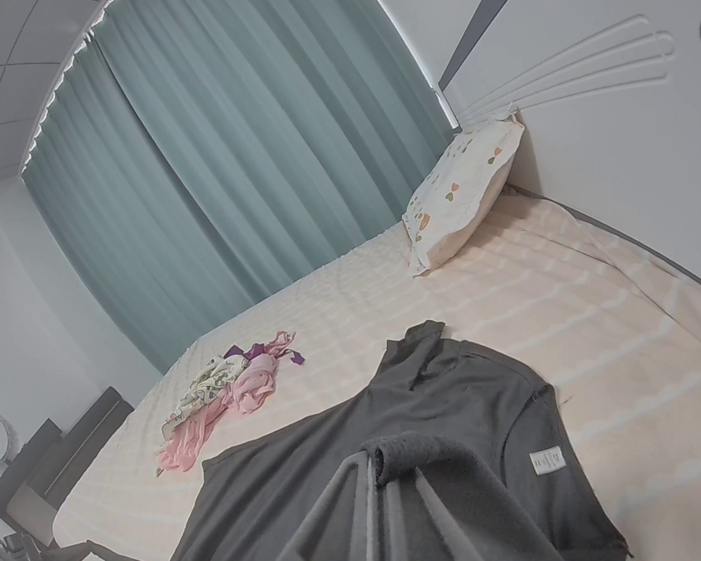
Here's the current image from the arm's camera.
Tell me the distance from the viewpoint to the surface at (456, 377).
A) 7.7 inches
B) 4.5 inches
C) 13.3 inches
C)
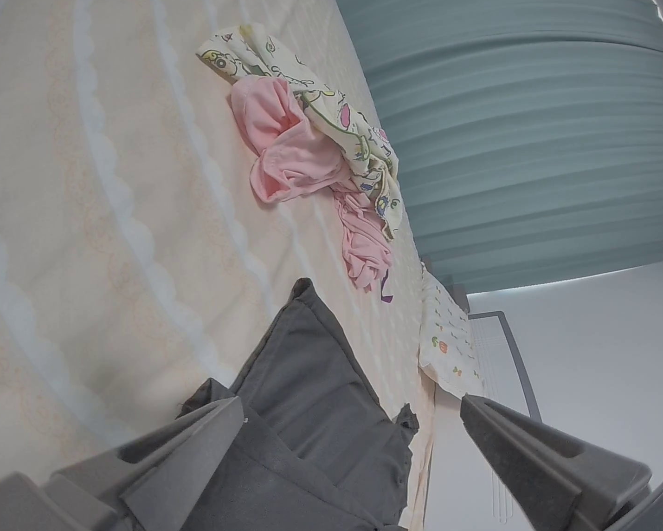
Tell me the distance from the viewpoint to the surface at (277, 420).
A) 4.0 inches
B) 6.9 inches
B)
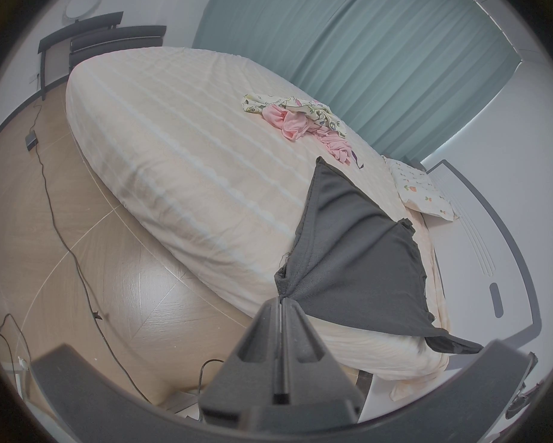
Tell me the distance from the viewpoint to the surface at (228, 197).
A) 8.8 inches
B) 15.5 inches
A)
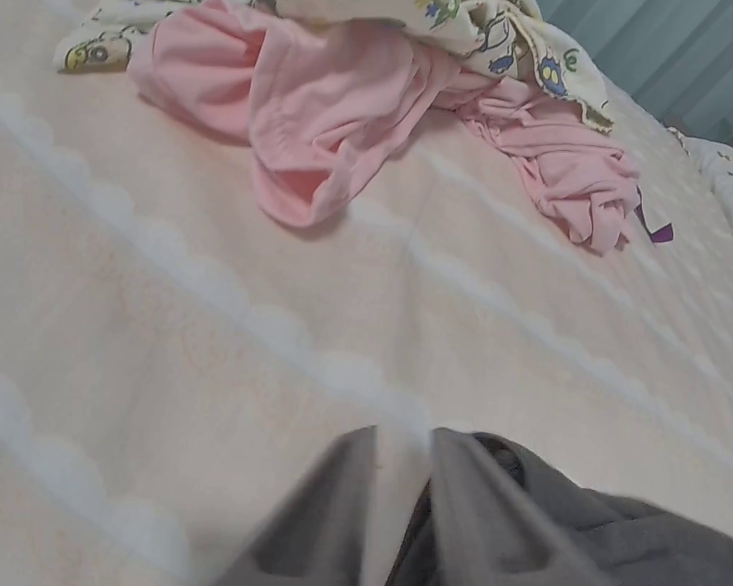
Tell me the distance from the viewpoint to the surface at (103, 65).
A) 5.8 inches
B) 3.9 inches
A)
